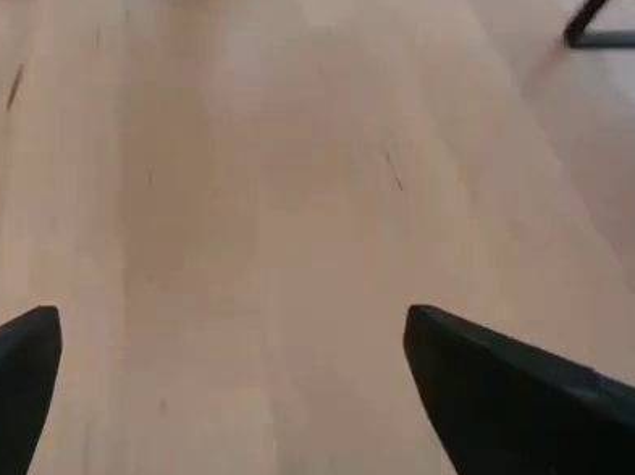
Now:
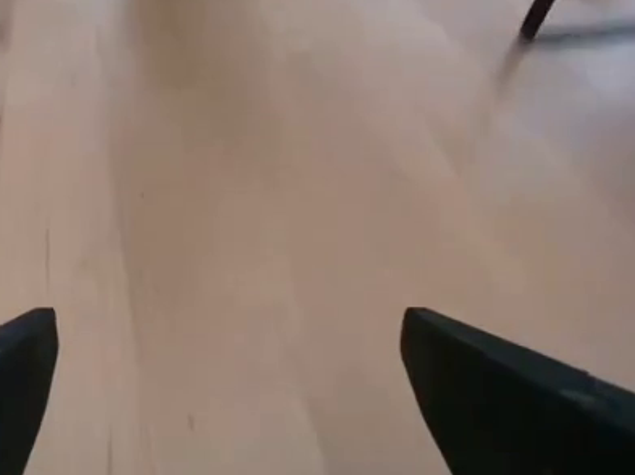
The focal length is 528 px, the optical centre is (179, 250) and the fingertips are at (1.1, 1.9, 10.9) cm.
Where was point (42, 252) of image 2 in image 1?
[47, 234]
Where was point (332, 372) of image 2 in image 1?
[306, 370]
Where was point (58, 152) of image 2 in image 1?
[73, 121]
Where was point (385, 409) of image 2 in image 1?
[350, 410]
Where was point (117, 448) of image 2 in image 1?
[94, 431]
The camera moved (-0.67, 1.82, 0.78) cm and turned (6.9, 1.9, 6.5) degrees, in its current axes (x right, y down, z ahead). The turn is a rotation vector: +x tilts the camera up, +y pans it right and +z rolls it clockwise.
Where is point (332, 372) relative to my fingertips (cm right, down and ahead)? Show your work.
Same point in image 1: (306, 370)
Lens distortion: small
Without the rotation = (306, 370) rotated by (-6.9, -1.9, -6.5) degrees = (308, 423)
Disparity in y = 423 - 372 = 51 px
Pixels from centre = 423 - 250 = 173 px
Depth = (focal length * move down - pixels from centre * move ahead) / disparity = (528 * 1.82 - 173 * 0.78) / 51 = (960.96 - 134.94) / 51 = 826.02 / 51 = 16.2 cm
Right of the camera = (x - centre x) * depth / focal length = (332 - 179) * 16.2 / 528 = 4.7 cm
Down from the camera = (y - centre y) * depth / focal length = (372 - 250) * 16.2 / 528 = 3.7 cm
From the fingertips = (right, down, depth) - fingertips = (4.7, 3.7, 16.2) - (1.1, 1.9, 10.9) = (3.6, 1.8, 5.3) cm
Would the fingertips close on that exact spot? no
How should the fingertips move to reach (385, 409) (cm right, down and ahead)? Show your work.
Same point in image 1: (350, 410)
Lens distortion: small
Without the rotation = (350, 410) rotated by (-6.9, -1.9, -6.5) degrees = (359, 460)
Disparity in y = 460 - 409 = 51 px
Pixels from centre = 460 - 250 = 210 px
Depth = (focal length * move down - pixels from centre * move ahead) / disparity = (528 * 1.82 - 210 * 0.78) / 51 = (960.96 - 163.8) / 51 = 797.16 / 51 = 15.6 cm
Right of the camera = (x - centre x) * depth / focal length = (385 - 179) * 15.6 / 528 = 6.1 cm
Down from the camera = (y - centre y) * depth / focal length = (409 - 250) * 15.6 / 528 = 4.7 cm
From the fingertips = (right, down, depth) - fingertips = (6.1, 4.7, 15.6) - (1.1, 1.9, 10.9) = (5.0, 2.8, 4.7) cm
Would the fingertips close on that exact spot? no
